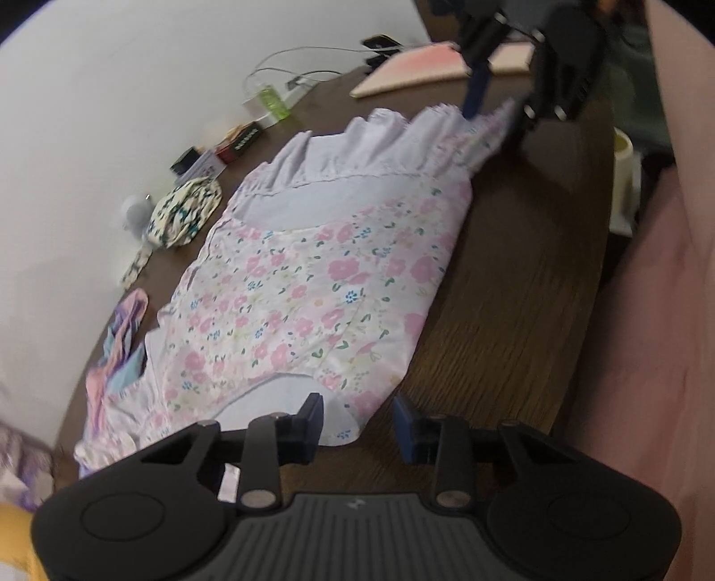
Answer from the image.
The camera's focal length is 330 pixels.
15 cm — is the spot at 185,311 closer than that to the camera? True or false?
false
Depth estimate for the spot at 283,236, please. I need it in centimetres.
31.2 cm
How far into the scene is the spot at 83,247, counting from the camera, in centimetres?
53.0 cm
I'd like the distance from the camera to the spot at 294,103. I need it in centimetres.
66.7 cm
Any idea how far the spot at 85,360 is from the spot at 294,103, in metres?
0.794 m
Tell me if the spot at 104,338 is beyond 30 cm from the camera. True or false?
true
